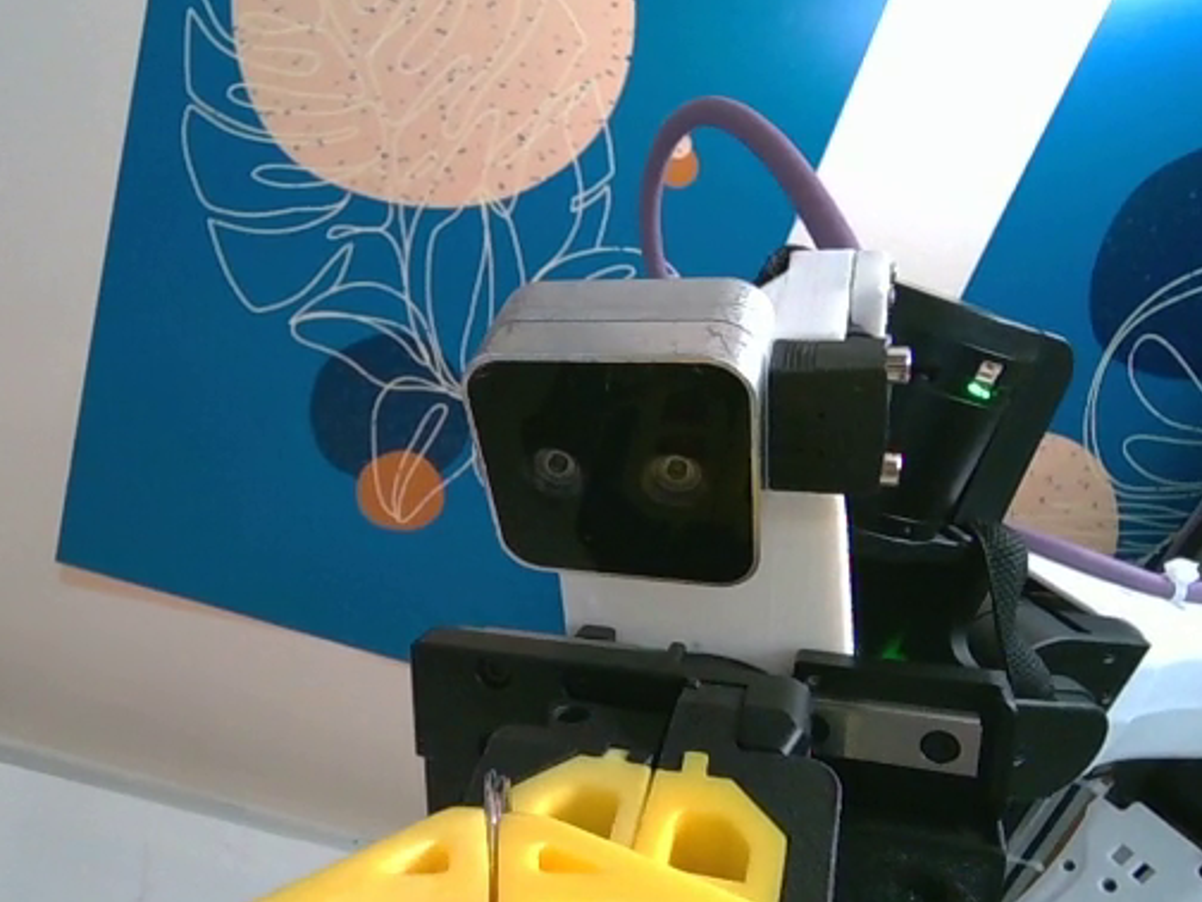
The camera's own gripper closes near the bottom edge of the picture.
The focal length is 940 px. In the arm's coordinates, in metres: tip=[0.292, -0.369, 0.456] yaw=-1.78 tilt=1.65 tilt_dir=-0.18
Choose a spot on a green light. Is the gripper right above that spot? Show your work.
Green light: at (976, 387)
Spot straight below the gripper: below the image
Error right in the image ~ 0.093 m
Error up in the image ~ 0.121 m
Image right, in the arm's axes = (cos(yaw), sin(yaw)) = (cos(-1.78), sin(-1.78)) = (-0.208, -0.978)
Image up, in the arm's axes = (-sin(yaw), cos(yaw)) = (0.978, -0.208)
Move = error right * image right + error up * image up = 0.093 * (-0.208, -0.978) + 0.121 * (0.978, -0.208) = (0.099, -0.116) m
Target = tip + move = (0.292, -0.369) + (0.099, -0.116) = (0.391, -0.485) m
Length of the move = sqrt(0.099**2 + (-0.116)**2) = 0.153 m
Lined up (within 0.02 m)? 0.153 >= 0.02, so no
